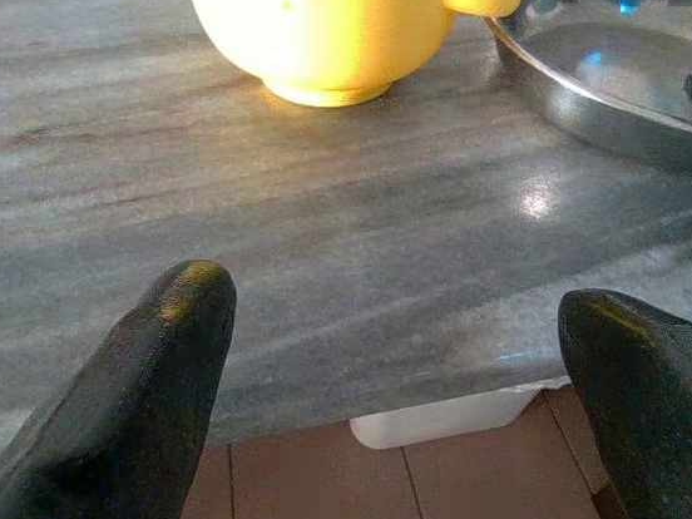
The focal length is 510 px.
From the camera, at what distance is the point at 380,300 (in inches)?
5.28

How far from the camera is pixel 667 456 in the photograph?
6.5 cm

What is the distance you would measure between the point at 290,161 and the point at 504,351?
3.68 inches

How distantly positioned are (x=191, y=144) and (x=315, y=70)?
49 millimetres

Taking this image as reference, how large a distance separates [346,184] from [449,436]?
2.557ft

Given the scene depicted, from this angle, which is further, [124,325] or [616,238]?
[616,238]

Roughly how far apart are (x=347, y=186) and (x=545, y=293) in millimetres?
69

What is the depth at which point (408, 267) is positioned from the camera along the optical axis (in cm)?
14.2

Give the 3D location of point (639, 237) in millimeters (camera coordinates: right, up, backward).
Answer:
(89, 7, -151)

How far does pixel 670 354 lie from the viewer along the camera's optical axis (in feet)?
0.222

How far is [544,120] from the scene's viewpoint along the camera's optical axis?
0.191 m

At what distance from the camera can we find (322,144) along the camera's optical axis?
178 millimetres

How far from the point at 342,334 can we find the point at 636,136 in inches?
4.69

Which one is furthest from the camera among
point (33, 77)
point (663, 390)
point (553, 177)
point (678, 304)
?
point (33, 77)

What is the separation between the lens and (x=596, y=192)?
16.4 centimetres

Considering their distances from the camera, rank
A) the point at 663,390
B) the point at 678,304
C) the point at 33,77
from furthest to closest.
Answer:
1. the point at 33,77
2. the point at 678,304
3. the point at 663,390

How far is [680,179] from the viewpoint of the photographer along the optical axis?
0.169m

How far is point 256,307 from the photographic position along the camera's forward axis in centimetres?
13.1

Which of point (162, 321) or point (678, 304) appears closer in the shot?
point (162, 321)

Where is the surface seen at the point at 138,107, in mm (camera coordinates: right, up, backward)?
(-77, 56, -191)

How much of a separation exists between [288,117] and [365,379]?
0.109m

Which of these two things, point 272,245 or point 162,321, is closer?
point 162,321

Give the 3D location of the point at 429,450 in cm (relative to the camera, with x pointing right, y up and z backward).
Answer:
(13.8, -31.8, -83.5)
